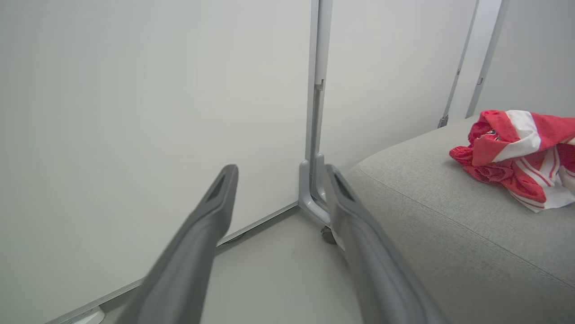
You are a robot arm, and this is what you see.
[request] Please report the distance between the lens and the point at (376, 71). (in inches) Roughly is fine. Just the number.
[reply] 33
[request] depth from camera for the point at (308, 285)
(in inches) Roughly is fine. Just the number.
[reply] 24
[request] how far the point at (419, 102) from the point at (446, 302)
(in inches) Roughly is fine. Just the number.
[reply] 42
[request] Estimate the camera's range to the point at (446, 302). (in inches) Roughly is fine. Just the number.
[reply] 14
